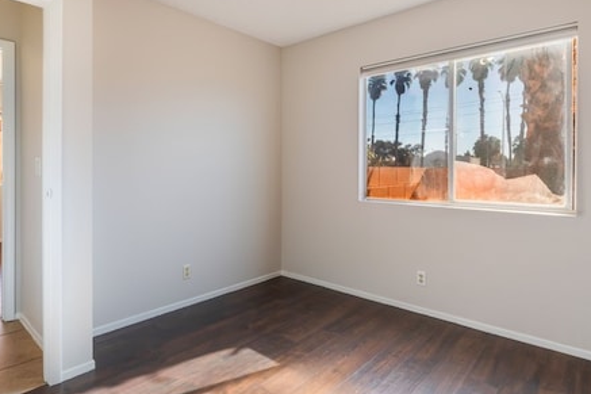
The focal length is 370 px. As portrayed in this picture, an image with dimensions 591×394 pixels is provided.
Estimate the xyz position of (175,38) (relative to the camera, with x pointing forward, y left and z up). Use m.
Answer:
(3.06, 1.05, 1.39)

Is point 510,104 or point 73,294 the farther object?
point 510,104

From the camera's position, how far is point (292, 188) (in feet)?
13.6

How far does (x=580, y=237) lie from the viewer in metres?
2.50

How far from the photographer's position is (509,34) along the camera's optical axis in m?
2.66

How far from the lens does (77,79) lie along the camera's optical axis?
204 centimetres

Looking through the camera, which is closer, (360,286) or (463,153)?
(463,153)

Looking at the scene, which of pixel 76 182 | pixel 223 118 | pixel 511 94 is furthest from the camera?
pixel 223 118

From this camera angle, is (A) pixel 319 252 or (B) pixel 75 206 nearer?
(B) pixel 75 206

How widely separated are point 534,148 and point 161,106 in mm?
2905

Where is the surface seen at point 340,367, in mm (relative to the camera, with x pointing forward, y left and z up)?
(2421, -276, -1073)

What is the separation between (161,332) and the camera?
2.81m

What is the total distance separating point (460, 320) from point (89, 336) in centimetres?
269

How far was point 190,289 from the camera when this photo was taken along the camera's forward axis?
3.37 metres

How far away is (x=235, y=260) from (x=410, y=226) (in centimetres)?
175

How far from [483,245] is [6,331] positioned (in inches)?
145

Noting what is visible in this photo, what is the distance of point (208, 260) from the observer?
11.6 feet

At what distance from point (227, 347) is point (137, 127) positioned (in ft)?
5.94

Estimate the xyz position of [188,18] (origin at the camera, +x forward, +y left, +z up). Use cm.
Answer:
(316, 97, 161)

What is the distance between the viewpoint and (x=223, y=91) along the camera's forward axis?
3.52 metres

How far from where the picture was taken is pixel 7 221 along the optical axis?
2.85 m

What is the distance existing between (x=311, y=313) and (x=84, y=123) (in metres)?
2.31

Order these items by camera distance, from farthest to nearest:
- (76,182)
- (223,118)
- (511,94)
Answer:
(223,118) > (511,94) > (76,182)
